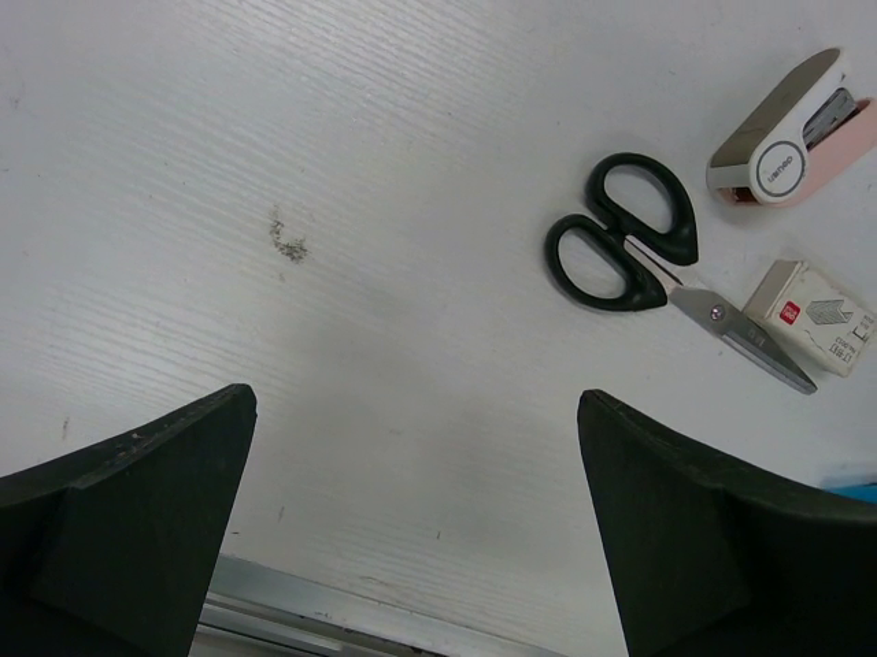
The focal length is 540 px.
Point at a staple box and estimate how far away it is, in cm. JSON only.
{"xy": [822, 318], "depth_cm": 23.3}
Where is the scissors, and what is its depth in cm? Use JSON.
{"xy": [622, 253], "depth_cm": 22.3}
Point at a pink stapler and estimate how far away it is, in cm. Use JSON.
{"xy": [795, 130], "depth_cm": 20.2}
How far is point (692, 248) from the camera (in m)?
0.226
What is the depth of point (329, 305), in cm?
21.9
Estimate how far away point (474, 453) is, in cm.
24.1
